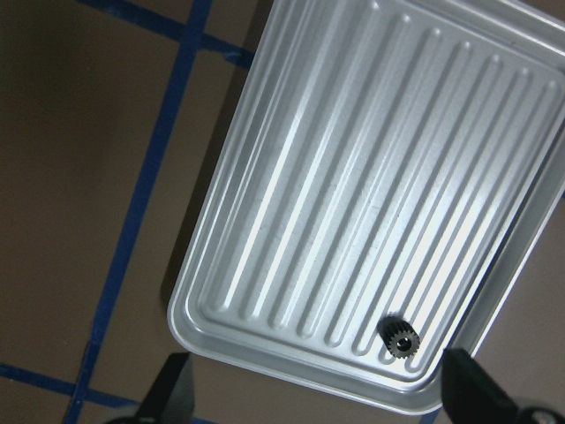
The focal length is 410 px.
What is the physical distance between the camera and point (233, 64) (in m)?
0.231

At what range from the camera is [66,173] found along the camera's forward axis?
0.791ft

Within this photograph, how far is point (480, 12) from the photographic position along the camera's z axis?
0.231m

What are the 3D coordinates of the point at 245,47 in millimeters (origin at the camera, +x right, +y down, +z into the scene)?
(-22, -92, 230)

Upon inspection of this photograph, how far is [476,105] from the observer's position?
24.3cm

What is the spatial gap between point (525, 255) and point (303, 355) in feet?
0.515

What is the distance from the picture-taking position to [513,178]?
256 mm

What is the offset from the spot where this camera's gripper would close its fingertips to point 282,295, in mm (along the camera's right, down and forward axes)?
(-13, -4, 106)

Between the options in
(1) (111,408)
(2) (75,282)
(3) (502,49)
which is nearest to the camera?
(3) (502,49)

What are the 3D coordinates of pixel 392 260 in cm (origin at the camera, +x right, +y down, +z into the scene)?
(6.9, 3.1, 26.4)

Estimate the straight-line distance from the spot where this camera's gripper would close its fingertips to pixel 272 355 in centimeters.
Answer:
12.1

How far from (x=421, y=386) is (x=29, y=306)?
0.878 feet

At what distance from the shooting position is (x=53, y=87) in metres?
0.229

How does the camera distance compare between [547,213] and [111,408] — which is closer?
[547,213]

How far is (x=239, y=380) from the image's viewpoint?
0.279 m

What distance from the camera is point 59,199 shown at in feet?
0.802

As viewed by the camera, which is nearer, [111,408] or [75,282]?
[75,282]

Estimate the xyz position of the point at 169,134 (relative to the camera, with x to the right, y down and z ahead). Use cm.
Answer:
(-6.7, -4.5, 23.9)

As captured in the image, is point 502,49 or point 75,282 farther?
point 75,282

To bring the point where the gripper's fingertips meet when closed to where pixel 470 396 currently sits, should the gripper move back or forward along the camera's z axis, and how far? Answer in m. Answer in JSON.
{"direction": "back", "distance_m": 0.037}

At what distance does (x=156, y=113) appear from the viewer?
0.773 feet

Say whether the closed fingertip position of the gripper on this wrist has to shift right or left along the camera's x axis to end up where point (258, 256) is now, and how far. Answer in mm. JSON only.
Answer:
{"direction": "left", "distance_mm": 28}

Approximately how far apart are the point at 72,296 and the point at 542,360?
32.3 cm

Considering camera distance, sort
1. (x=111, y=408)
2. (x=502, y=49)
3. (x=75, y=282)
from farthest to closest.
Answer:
(x=111, y=408) > (x=75, y=282) > (x=502, y=49)

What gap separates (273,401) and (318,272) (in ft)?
0.326

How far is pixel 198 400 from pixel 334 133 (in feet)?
0.657

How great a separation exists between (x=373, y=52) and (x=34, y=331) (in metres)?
0.272
